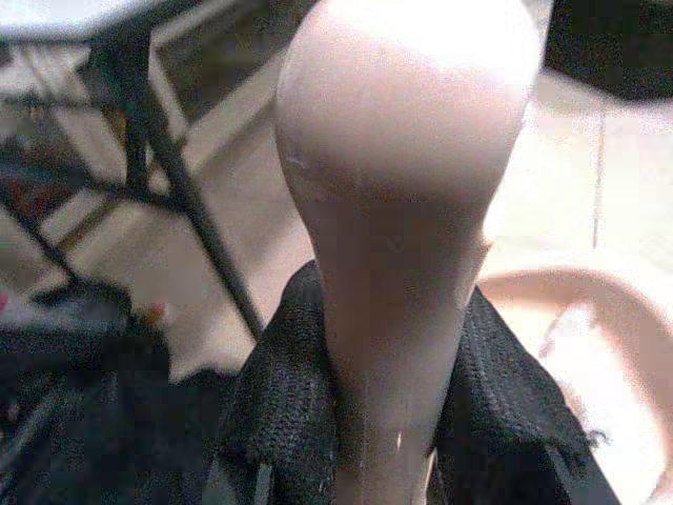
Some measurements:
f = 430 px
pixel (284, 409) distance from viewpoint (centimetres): 6
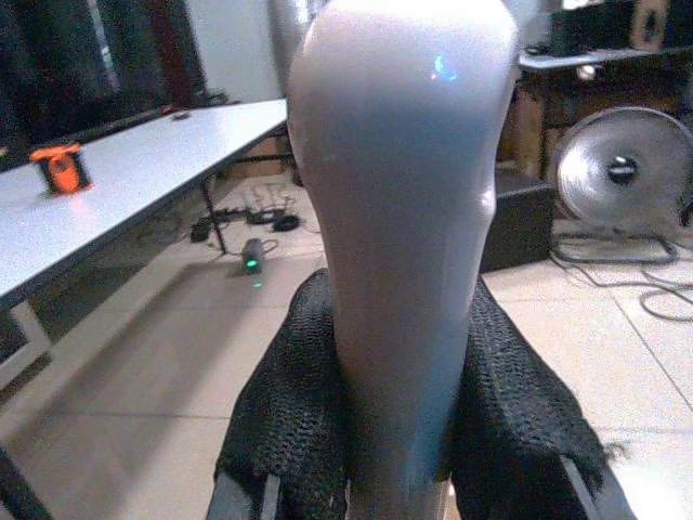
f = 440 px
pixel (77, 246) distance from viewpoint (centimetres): 55
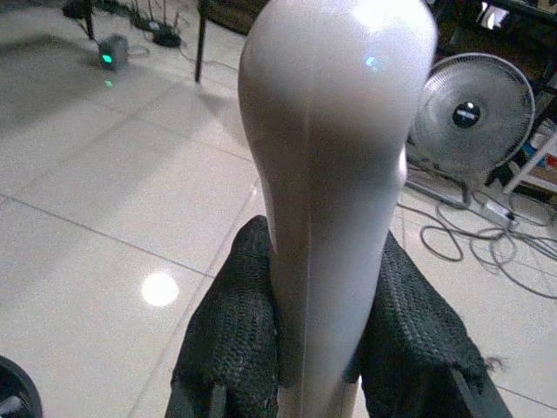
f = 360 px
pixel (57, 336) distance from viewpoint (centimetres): 66
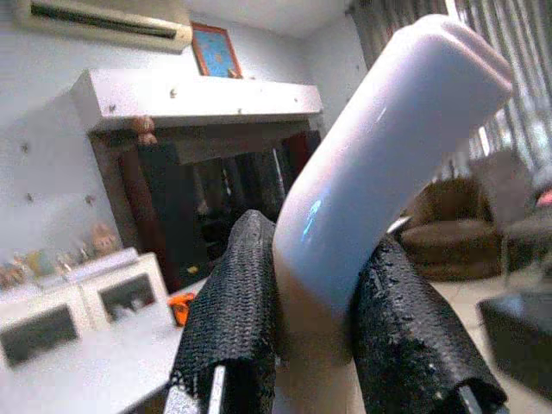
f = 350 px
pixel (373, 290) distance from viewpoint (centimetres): 7
